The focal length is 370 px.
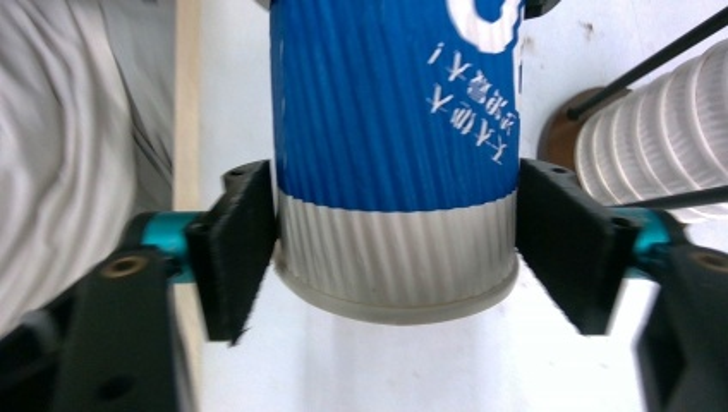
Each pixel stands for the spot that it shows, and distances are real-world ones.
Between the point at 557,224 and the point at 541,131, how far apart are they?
0.584ft

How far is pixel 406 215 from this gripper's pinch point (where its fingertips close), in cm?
3.3

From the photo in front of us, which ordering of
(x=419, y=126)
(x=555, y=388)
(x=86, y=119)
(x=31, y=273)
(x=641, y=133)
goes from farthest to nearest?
1. (x=86, y=119)
2. (x=31, y=273)
3. (x=555, y=388)
4. (x=641, y=133)
5. (x=419, y=126)

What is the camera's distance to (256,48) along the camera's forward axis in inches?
8.77

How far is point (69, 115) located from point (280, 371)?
0.753ft

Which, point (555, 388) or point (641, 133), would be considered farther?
point (555, 388)

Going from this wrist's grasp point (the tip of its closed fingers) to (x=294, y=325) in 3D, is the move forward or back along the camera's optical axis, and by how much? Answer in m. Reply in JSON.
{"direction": "forward", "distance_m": 0.085}

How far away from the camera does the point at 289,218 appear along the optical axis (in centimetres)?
9.2

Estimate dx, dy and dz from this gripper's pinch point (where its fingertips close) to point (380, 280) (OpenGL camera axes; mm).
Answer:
(-5, -10, 29)

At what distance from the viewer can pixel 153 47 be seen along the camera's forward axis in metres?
0.304

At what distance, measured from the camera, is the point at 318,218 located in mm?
85

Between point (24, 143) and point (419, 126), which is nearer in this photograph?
point (419, 126)

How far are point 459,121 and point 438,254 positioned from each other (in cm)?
2.9

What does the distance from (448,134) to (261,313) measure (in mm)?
156

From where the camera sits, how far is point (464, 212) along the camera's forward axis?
0.082 metres

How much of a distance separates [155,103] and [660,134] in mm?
340

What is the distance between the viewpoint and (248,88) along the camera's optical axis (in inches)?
8.56

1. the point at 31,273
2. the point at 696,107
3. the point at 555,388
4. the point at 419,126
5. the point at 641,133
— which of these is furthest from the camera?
the point at 31,273

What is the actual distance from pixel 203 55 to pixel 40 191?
138mm

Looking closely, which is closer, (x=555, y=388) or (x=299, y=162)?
(x=299, y=162)

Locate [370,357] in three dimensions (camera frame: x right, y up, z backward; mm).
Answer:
(3, -82, -199)

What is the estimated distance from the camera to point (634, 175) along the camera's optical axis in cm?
18.8

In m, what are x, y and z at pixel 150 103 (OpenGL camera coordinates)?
(-0.175, 0.083, -0.304)

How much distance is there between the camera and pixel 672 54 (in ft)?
0.546

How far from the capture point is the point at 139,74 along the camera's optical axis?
0.299 metres

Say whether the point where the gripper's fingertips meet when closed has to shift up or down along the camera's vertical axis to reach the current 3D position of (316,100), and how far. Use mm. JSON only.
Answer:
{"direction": "up", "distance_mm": 28}

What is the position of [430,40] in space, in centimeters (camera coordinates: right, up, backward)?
(1.2, 3.1, -7.0)
